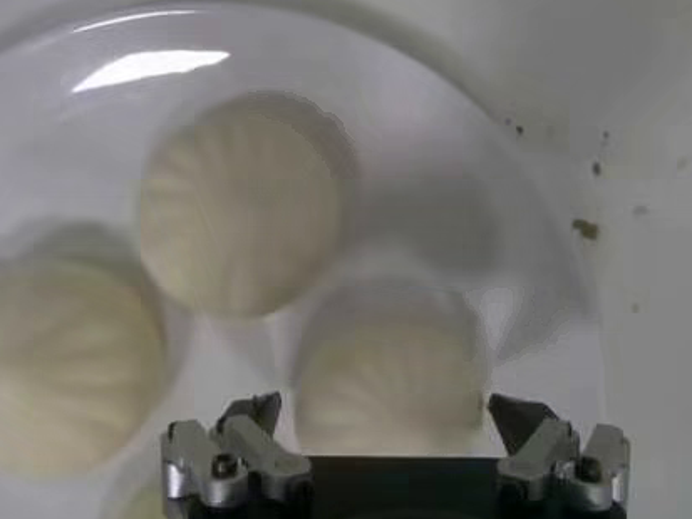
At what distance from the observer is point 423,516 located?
0.440 ft

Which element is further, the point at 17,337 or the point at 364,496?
the point at 17,337

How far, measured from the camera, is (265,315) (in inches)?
8.70

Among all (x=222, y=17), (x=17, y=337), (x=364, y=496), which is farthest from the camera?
(x=222, y=17)

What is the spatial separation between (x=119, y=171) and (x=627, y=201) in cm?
23.1

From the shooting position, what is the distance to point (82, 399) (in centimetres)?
18.3

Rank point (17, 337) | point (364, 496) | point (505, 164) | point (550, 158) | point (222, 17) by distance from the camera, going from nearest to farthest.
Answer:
point (364, 496)
point (17, 337)
point (222, 17)
point (505, 164)
point (550, 158)

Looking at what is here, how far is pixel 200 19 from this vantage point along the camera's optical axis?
215 millimetres

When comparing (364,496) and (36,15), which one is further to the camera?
(36,15)

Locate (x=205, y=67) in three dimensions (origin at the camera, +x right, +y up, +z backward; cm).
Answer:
(-5.5, 7.5, -22.2)

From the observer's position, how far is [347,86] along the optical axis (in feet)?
0.754

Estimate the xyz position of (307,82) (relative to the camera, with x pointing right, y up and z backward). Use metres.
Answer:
(-0.015, 0.072, -0.229)

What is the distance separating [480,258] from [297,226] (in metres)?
0.088

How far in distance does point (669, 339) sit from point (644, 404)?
1.37 inches

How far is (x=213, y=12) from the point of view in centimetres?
21.5

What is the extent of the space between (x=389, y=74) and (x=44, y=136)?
136mm

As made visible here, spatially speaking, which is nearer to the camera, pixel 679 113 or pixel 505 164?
pixel 505 164

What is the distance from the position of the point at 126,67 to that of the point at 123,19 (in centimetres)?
1.7

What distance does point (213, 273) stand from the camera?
206mm

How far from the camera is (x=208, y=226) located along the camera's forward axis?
0.202 metres

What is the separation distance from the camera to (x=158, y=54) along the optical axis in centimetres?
21.7

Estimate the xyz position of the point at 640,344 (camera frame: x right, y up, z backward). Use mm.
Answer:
(145, -42, -267)

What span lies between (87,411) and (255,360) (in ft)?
0.236
